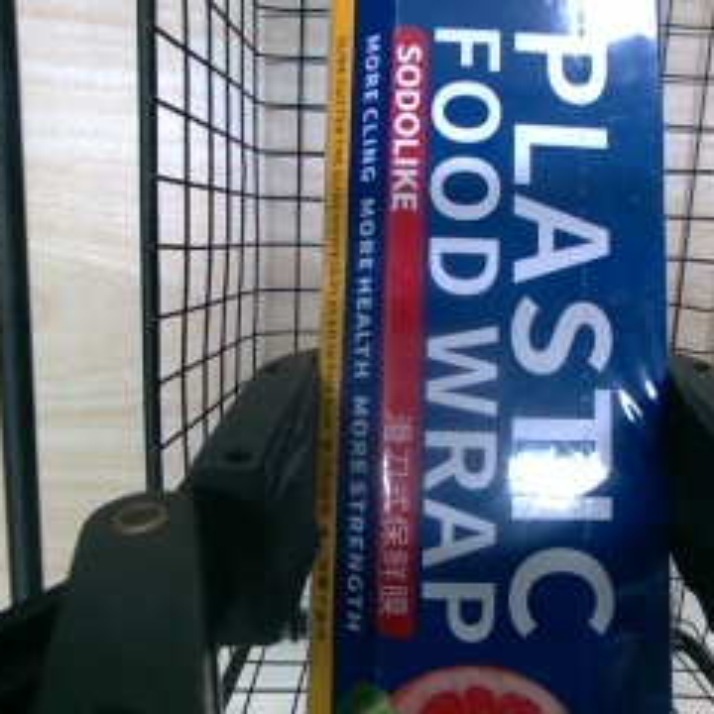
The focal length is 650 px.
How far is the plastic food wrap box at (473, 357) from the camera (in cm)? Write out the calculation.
Real size ≈ 4.5 cm
Edge pixels: (325, 357), (667, 357)
Size in the image = 667 - 325 = 342 px
Distance = focal length · real size / size in the image = 650 · 4.5 / 342 = 8.6 cm
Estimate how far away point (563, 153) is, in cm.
8.5
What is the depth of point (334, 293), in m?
0.085
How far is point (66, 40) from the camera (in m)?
0.182
